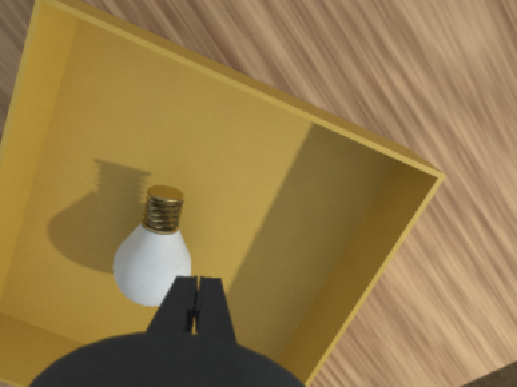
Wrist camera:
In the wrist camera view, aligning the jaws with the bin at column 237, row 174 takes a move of 1.6 centimetres right and 0.2 centimetres up.
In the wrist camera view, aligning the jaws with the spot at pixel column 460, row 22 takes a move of 15.6 centimetres right and 10.4 centimetres up.
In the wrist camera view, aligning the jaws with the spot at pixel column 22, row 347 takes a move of 15.4 centimetres left and 13.7 centimetres down.
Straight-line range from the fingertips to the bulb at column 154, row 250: 11.9 centimetres.
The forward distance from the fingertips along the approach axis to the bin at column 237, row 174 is 15.1 centimetres.
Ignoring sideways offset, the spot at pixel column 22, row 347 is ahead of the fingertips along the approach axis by 12.8 centimetres.
